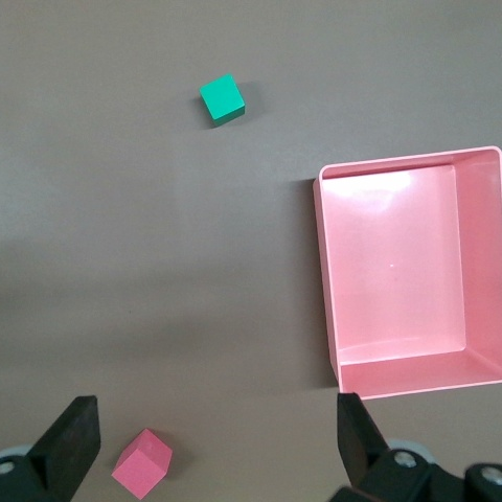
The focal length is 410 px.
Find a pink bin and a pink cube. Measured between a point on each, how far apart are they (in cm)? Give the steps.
Pink bin: at (413, 241), depth ≈ 63.3 cm
Pink cube: at (141, 468), depth ≈ 59.8 cm
Gap across the image ≈ 53.8 cm
Depth gap = 63.3 − 59.8 = 3.5 cm
Straight-line distance = √(gap across the image² + depth gap²) = √(53.8² + 3.5²) = 53.9 cm
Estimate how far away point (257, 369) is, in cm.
65.1
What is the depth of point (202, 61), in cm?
59.8
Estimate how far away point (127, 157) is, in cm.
61.3
